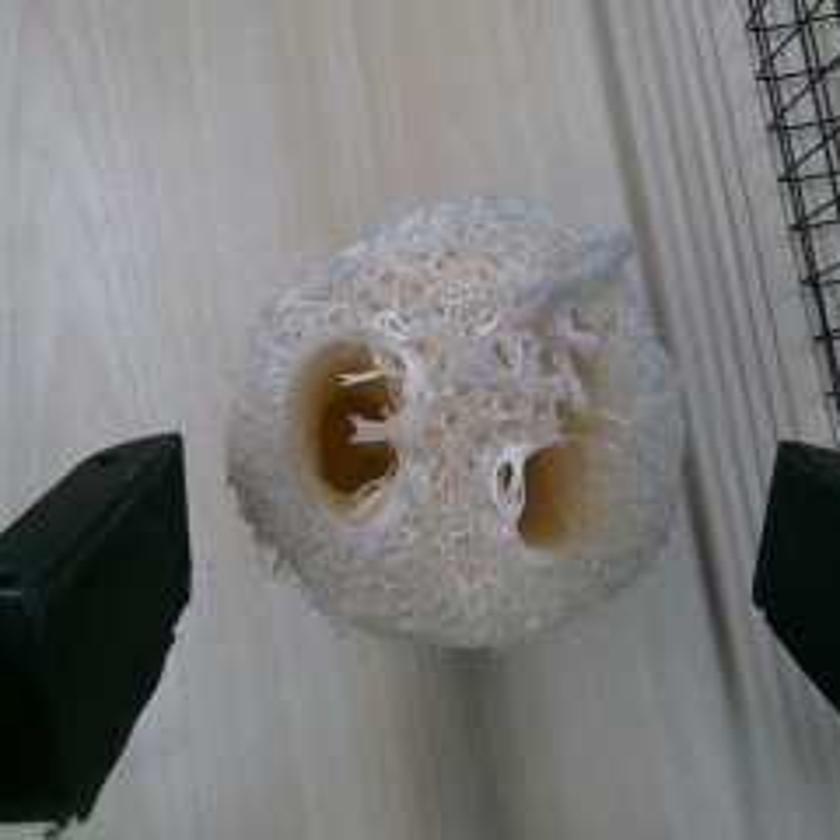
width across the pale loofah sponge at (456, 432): 6.2cm.
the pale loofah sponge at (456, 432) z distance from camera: 10.4cm.
